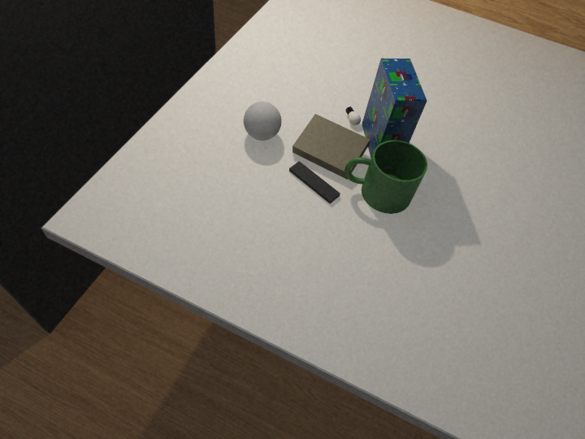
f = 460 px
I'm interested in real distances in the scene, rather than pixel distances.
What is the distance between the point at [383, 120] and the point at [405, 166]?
8.5cm
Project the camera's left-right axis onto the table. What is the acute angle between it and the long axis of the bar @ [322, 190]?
44°
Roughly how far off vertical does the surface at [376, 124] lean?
0°
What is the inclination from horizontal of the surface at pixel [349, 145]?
11°
